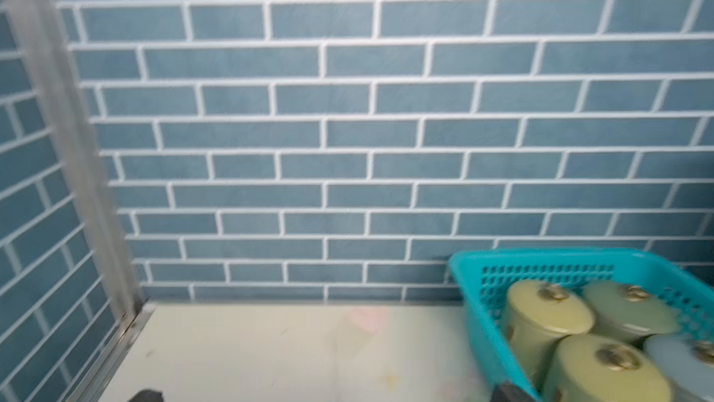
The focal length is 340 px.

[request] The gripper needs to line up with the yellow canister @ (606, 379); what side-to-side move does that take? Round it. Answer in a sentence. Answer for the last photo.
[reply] The side-to-side move that centers the gripper on the yellow canister @ (606, 379) is 0.24 m right.
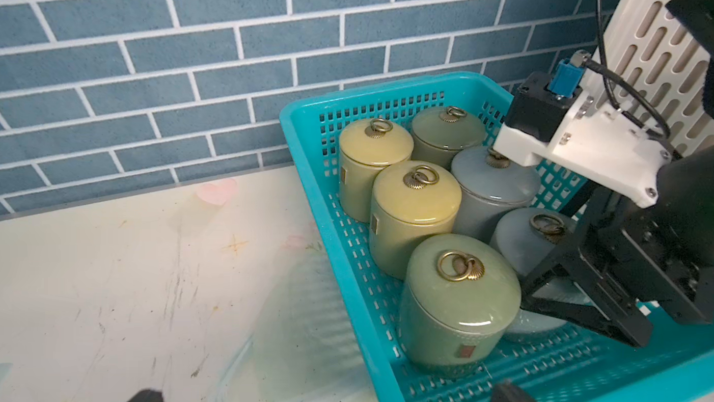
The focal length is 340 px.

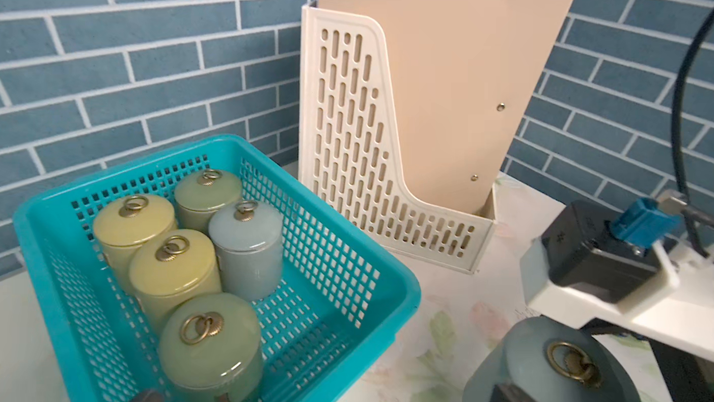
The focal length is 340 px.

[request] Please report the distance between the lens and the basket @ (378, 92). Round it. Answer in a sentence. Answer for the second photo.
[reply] In camera coordinates, the basket @ (378, 92) has a depth of 0.41 m.
